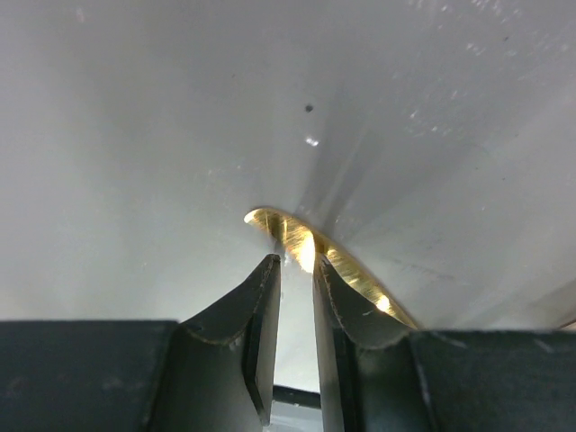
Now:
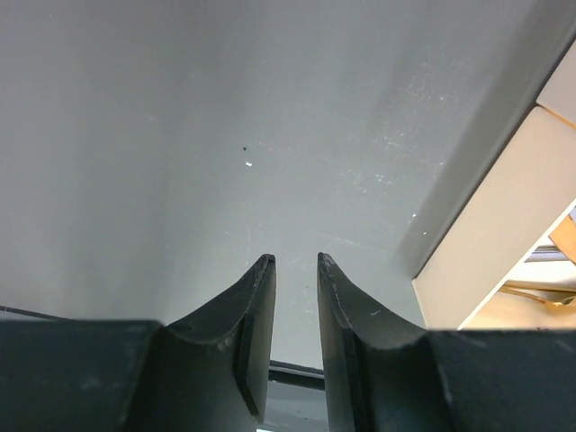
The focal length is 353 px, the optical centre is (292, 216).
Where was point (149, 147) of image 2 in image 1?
[87, 89]
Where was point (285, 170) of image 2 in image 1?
[390, 160]
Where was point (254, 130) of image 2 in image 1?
[339, 66]
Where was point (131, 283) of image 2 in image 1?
[94, 303]
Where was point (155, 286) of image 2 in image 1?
[131, 309]
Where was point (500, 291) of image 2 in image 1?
out of view
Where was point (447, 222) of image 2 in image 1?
out of view
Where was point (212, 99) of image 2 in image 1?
out of view
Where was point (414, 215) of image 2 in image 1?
out of view
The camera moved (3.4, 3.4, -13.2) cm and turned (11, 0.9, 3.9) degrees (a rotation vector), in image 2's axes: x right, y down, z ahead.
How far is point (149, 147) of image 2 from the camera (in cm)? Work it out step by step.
Same point in image 1: (87, 89)
Lens distortion: small
Without the rotation = (87, 89) rotated by (-11, -0.9, -3.9) degrees = (83, 174)
Disparity in x = 83 - 149 = -66 px
Pixels from centre = 83 - 292 = -209 px
Depth = (focal length × move right - pixels from centre × move ahead) / disparity = (353 × 3.4 - (-209) × (-13.2)) / (-66) = (1200.2 - 2758.8) / (-66) = -1558.6 / (-66) = 23.6 cm
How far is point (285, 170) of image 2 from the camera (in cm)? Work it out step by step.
Same point in image 1: (390, 160)
Lens distortion: small
Without the rotation = (390, 160) rotated by (-11, -0.9, -3.9) degrees = (381, 222)
Disparity in x = 381 - 285 = 96 px
Pixels from centre = 381 - 292 = 89 px
Depth = (focal length × move right - pixels from centre × move ahead) / disparity = (353 × 3.4 - 89 × (-13.2)) / 96 = (1200.2 - (-1174.8)) / 96 = 2375 / 96 = 24.7 cm
